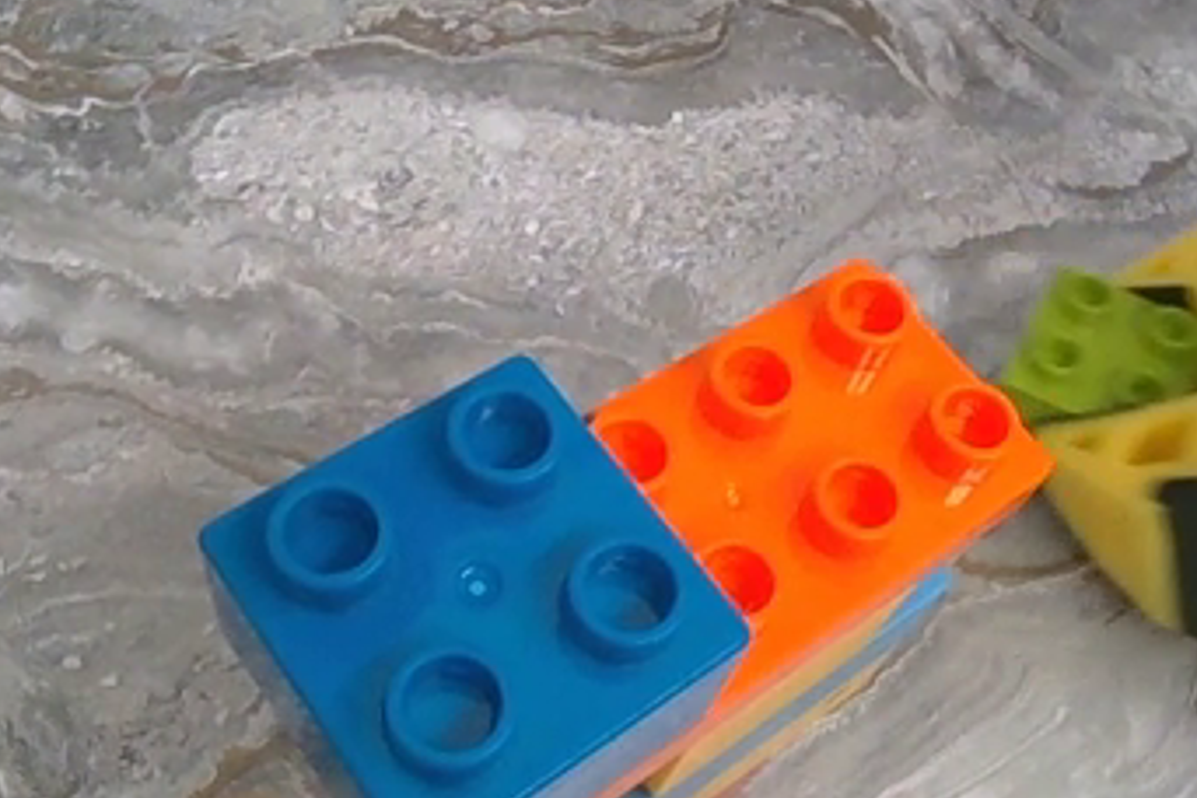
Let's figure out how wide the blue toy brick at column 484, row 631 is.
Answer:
3.2 centimeters
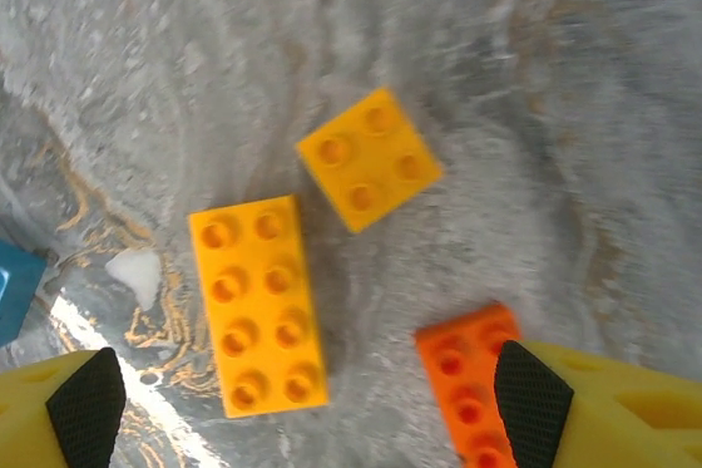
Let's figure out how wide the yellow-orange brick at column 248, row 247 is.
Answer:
3.1 centimeters
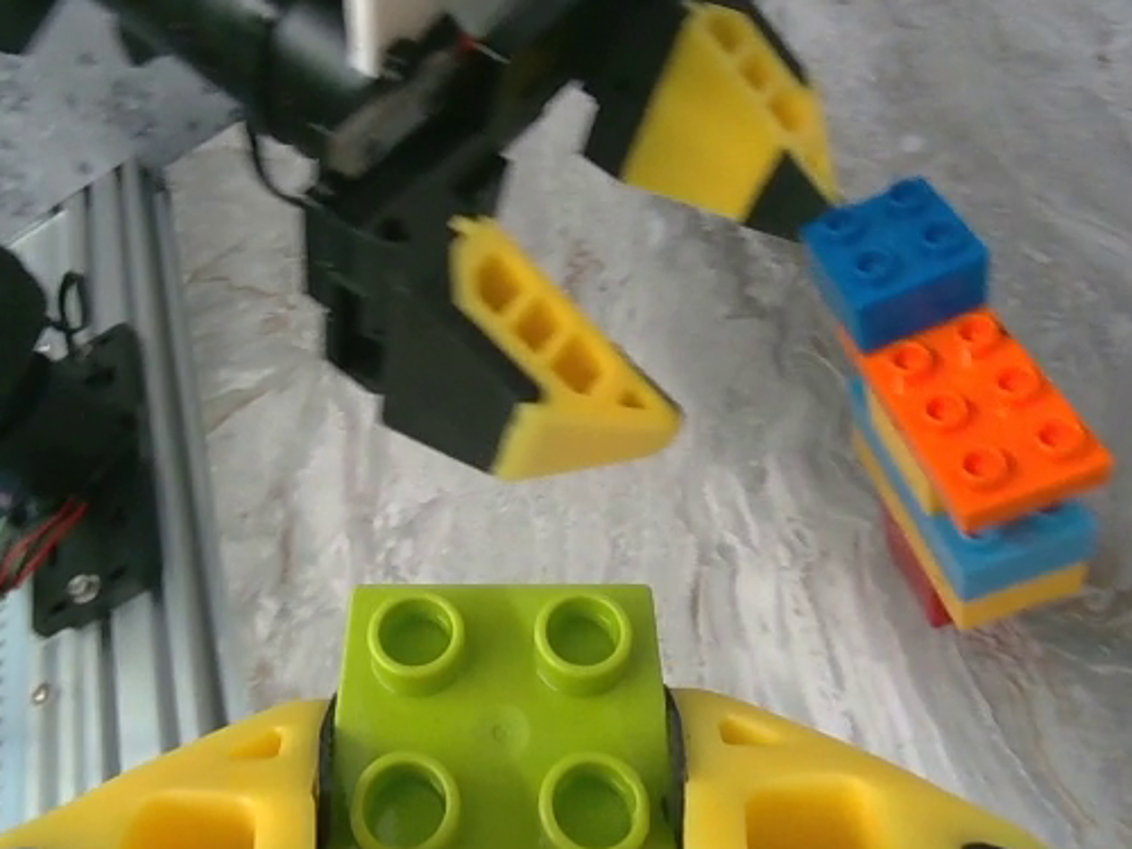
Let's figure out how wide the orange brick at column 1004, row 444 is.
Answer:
3.3 centimeters
